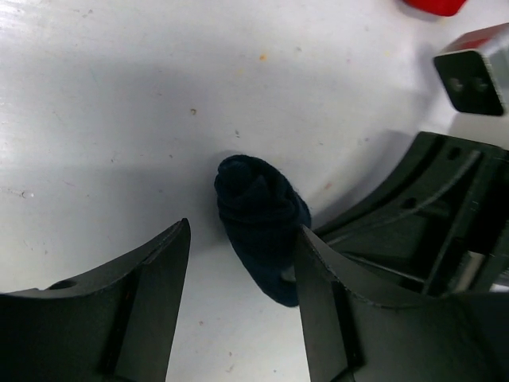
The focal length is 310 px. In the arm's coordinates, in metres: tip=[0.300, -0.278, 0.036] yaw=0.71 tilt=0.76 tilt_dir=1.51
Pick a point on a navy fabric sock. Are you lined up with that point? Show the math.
Navy fabric sock: at (262, 212)
Spot straight below the gripper: (230, 221)
Gap right in the picture ≈ 0.015 m
Gap up in the picture ≈ 0.005 m
Picture right, in the arm's axes = (cos(yaw), sin(yaw)) = (cos(0.71), sin(0.71)) = (0.758, 0.652)
Picture up, in the arm's axes = (-sin(yaw), cos(yaw)) = (-0.652, 0.758)
Move = gap right × picture right + gap up × picture up = 0.015 × (0.758, 0.652) + 0.005 × (-0.652, 0.758) = (0.008, 0.014) m
Target = tip + move = (0.300, -0.278) + (0.008, 0.014) = (0.308, -0.264) m
Distance to move = √(0.008² + 0.014²) = 0.016 m
Lined up (within 0.02 m)? 0.016 < 0.02, so yes
